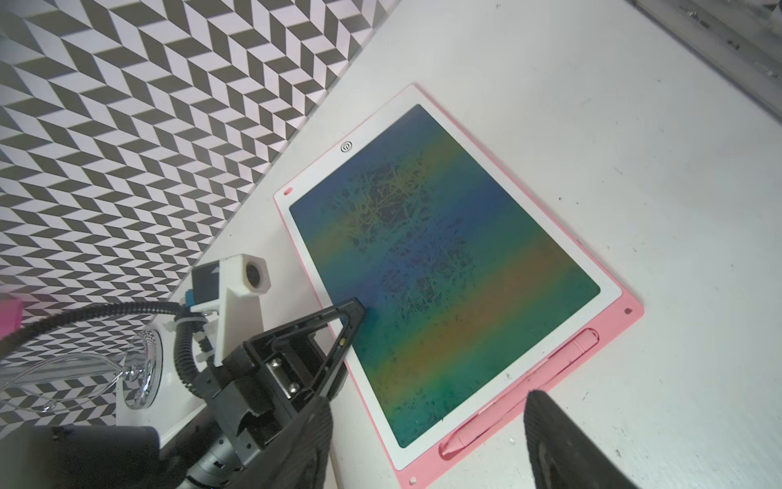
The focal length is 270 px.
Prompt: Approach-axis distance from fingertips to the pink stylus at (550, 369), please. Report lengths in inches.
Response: approximately 2.9 in

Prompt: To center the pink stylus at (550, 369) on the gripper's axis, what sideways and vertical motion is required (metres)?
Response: 0.104 m right; 0.067 m down

